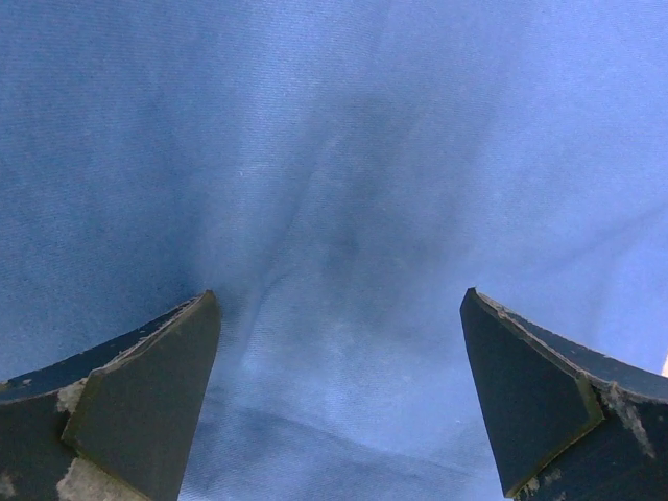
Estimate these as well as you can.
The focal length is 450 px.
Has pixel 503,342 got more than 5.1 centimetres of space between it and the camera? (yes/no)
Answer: yes
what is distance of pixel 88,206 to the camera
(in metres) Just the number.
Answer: 0.13
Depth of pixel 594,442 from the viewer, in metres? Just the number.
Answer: 0.07
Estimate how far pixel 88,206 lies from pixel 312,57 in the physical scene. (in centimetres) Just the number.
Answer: 8
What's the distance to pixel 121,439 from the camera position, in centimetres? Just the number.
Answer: 9
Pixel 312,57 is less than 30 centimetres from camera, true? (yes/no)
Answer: yes
